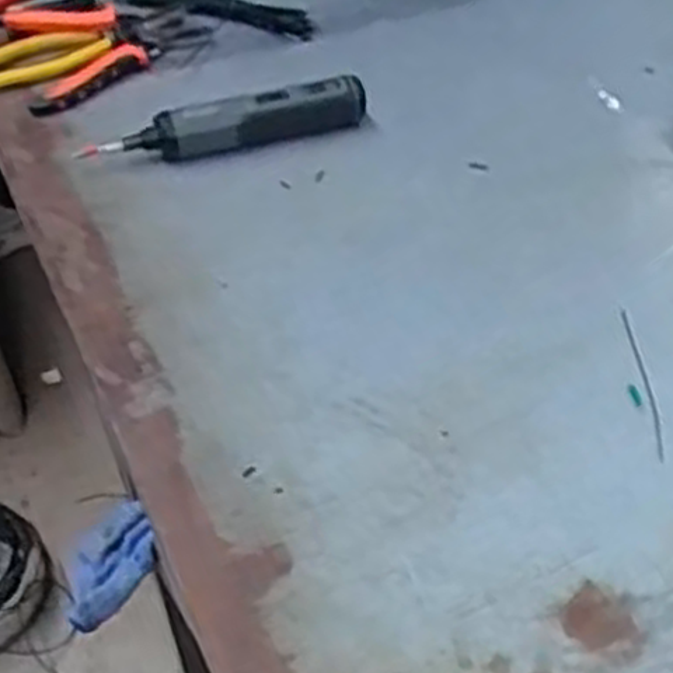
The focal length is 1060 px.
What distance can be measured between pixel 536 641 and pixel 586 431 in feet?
0.457

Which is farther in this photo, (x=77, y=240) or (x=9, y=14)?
(x=9, y=14)

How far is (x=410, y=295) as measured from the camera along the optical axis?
25.96 inches

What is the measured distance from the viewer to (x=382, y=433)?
59.7 cm

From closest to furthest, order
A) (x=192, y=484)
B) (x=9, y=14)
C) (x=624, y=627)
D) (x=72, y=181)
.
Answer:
(x=624, y=627) → (x=192, y=484) → (x=72, y=181) → (x=9, y=14)

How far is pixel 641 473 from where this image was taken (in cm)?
58.1

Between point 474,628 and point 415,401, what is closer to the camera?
point 474,628

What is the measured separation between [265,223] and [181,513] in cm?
23.6

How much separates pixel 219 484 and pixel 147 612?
617mm

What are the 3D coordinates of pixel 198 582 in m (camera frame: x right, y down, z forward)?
(-0.071, 0.126, 0.534)

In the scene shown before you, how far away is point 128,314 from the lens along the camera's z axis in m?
0.654

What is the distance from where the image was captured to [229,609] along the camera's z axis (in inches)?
20.60

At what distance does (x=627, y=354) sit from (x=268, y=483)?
0.234m

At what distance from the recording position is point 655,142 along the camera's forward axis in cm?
79.5

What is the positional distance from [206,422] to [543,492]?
0.193 meters

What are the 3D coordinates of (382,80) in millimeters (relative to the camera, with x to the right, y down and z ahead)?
(35, -196, 826)

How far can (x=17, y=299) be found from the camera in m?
1.588

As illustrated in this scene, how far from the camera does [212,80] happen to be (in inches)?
31.58

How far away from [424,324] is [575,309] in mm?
98

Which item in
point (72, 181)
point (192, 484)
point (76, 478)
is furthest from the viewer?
point (76, 478)

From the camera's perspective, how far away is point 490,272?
2.207 feet

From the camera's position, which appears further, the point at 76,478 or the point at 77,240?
the point at 76,478

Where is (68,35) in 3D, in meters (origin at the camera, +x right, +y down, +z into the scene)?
(-0.207, -0.230, 0.832)
